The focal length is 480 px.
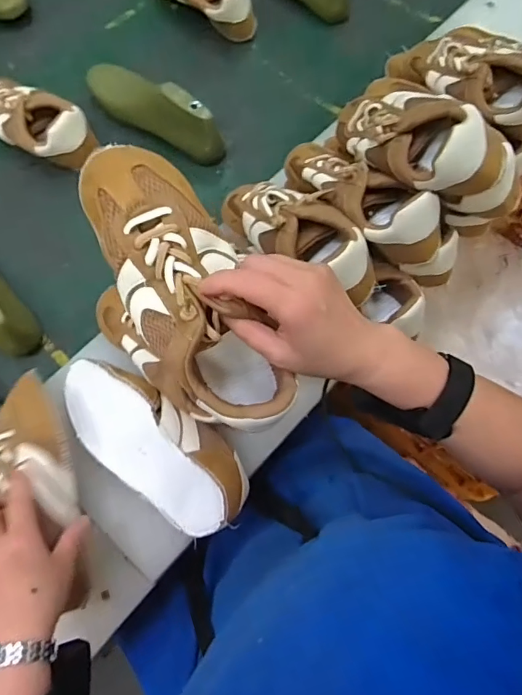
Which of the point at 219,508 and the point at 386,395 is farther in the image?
the point at 219,508

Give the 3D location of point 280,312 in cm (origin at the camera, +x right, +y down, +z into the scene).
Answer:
(1.2, -2.2, 29.5)

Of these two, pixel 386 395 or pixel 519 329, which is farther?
pixel 519 329

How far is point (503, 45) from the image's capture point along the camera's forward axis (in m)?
0.65

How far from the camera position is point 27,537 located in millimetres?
391

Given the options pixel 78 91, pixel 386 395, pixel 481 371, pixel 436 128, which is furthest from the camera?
pixel 481 371

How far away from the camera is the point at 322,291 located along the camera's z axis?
31.3 centimetres

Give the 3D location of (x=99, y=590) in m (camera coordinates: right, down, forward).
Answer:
(-0.162, 0.244, 0.484)

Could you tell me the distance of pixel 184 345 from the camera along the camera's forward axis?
0.32 m

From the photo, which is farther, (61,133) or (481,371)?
(481,371)

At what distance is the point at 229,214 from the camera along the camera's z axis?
1.911 ft

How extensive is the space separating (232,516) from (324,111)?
608 mm

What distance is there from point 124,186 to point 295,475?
13.78 inches

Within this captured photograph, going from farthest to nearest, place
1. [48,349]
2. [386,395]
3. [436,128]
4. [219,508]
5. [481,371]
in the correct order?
[481,371] > [48,349] > [436,128] > [219,508] > [386,395]

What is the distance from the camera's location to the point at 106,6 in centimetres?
82.7

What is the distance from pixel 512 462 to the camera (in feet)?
1.14

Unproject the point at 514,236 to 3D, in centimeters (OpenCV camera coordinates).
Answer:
(54.5, -23.9, 103.6)

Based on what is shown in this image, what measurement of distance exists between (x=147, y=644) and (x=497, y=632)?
17.53 inches

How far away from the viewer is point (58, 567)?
391 millimetres

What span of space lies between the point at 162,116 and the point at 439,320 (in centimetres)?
61.1

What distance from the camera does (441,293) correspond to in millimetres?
939

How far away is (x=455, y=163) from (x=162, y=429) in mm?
379

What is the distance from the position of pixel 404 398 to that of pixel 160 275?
7.59 inches
